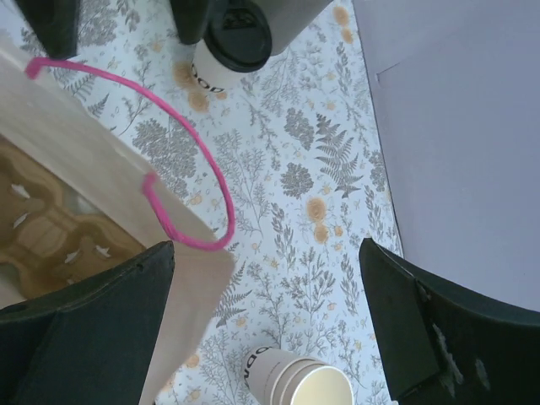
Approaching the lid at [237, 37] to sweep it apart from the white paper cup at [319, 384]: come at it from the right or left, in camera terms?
right
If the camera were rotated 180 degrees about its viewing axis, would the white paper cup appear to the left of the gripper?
yes
